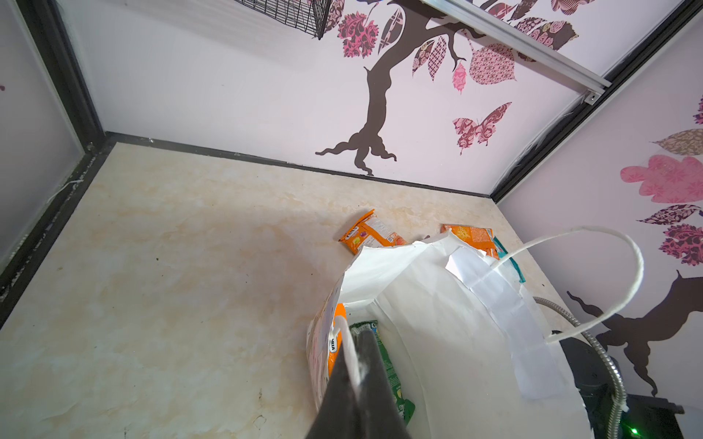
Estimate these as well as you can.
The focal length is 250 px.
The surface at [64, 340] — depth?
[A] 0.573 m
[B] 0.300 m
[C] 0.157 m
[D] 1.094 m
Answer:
B
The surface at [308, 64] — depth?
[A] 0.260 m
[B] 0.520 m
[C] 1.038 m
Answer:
B
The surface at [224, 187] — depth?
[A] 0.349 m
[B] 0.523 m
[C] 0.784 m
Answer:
B
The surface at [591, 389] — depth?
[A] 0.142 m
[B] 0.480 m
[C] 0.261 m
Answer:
C
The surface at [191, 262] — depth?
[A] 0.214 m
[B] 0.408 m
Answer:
B
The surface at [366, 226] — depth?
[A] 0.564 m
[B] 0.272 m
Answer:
A
